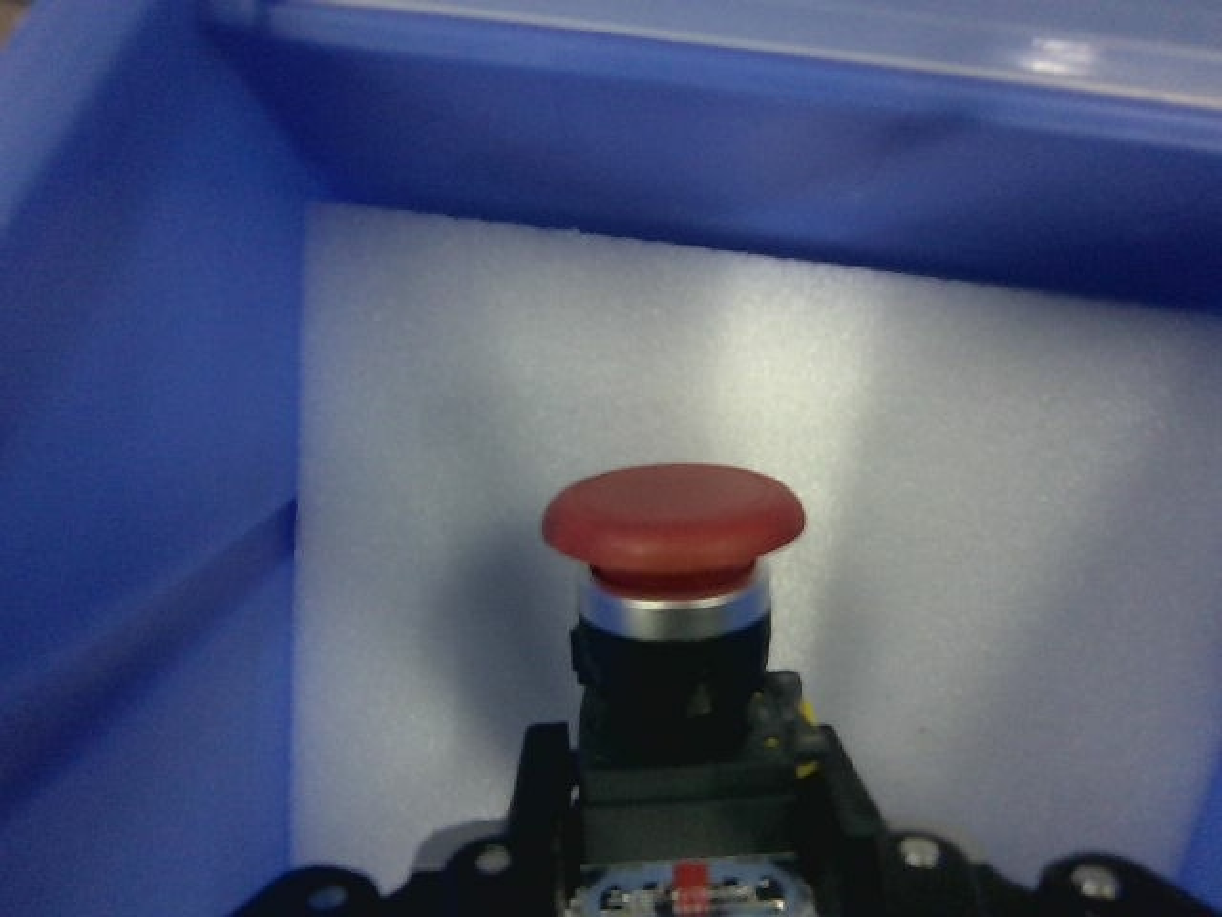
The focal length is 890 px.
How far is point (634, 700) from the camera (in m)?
0.134
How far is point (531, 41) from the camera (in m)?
0.106
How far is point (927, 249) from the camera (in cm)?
14.3
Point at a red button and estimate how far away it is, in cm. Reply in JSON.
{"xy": [659, 530], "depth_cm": 13.1}
